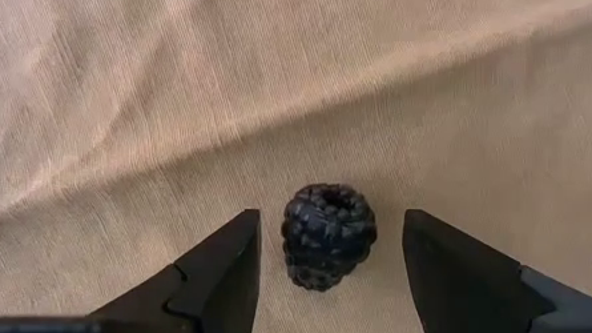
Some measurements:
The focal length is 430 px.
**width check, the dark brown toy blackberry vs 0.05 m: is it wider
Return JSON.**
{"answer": false}

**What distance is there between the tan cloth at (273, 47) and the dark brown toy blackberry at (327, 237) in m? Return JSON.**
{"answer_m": 0.050}

